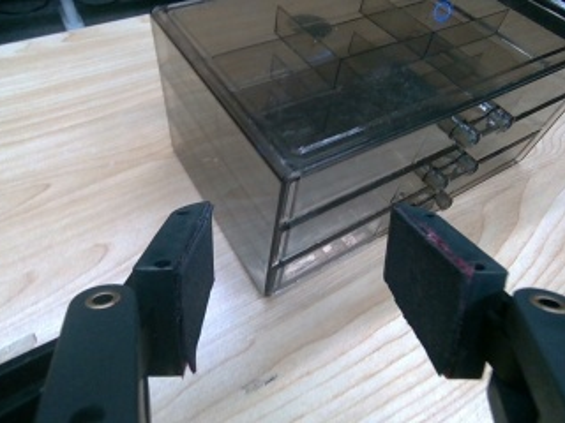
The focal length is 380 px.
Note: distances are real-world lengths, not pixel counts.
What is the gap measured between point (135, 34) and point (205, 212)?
0.33 meters

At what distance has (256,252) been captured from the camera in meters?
0.19

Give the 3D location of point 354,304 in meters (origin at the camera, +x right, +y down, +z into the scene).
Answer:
(0.041, 0.054, 0.224)

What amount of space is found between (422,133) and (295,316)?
0.384ft

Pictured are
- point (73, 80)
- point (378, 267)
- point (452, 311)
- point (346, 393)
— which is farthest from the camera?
point (73, 80)

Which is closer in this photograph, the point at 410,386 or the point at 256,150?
the point at 256,150

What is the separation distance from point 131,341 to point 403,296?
0.217ft

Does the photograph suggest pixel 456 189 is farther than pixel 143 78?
No

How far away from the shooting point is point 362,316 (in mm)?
221

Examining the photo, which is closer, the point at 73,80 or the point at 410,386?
the point at 410,386

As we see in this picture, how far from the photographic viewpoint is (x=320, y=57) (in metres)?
0.22

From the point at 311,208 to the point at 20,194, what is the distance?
195 millimetres

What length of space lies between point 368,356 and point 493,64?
0.22 metres

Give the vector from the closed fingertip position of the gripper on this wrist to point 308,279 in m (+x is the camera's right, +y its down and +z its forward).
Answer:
(0.011, 0.033, 0.116)

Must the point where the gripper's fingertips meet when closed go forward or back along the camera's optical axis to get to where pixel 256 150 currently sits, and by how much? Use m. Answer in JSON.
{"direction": "forward", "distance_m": 0.030}

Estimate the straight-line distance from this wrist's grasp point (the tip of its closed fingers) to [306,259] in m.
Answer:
0.10

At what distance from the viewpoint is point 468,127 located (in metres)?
0.18

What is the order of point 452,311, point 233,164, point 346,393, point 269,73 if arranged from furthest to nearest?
1. point 269,73
2. point 346,393
3. point 233,164
4. point 452,311

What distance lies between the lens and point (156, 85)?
313 mm

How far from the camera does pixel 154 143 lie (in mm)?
276

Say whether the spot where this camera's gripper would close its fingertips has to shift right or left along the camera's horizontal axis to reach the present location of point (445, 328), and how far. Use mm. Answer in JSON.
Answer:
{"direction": "right", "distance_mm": 29}

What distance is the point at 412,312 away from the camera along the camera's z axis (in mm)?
92

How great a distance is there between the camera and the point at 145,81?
1.029ft

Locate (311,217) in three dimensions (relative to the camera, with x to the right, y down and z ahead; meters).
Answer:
(0.013, 0.003, 0.172)

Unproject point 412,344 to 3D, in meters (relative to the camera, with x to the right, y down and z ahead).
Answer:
(0.071, 0.074, 0.215)

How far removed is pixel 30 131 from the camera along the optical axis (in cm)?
26.8
